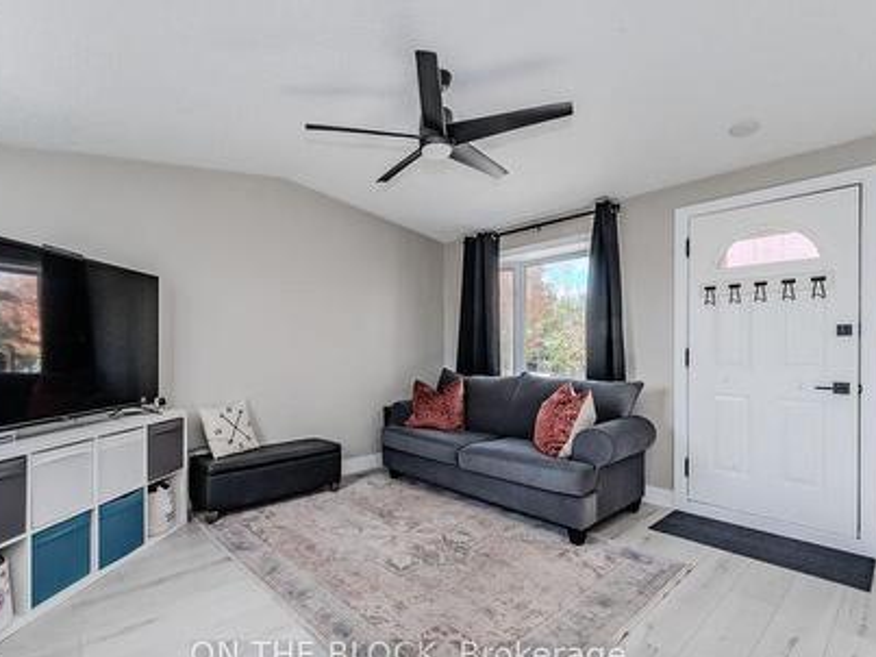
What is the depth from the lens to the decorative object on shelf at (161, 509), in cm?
286.0
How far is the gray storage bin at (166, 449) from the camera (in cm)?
287.5
